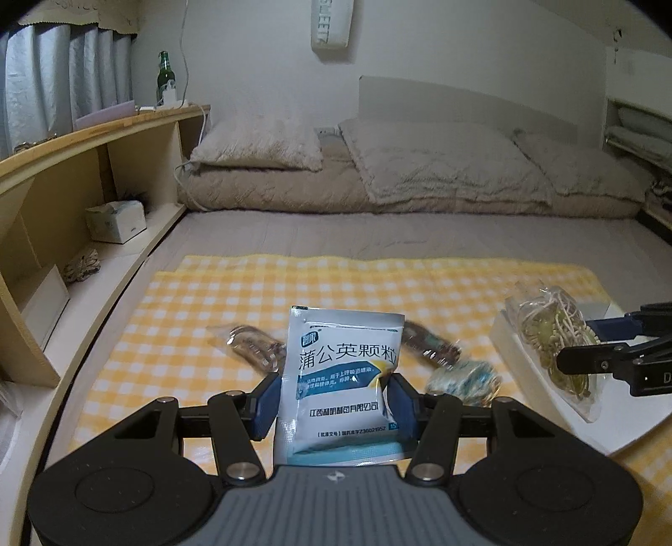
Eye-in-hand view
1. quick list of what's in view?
A white and blue packet, some plastic-wrapped items, a white tray, a yellow checkered cloth, pillows, wooden shelving, a green bottle and a curtain.
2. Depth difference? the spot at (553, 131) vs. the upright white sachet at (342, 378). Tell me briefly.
About 926 mm further away.
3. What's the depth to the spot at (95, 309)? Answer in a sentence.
That's 410 mm.
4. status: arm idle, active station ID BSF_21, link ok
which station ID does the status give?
The active station ID is BSF_21.
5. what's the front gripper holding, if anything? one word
packet
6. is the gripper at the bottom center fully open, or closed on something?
closed on something
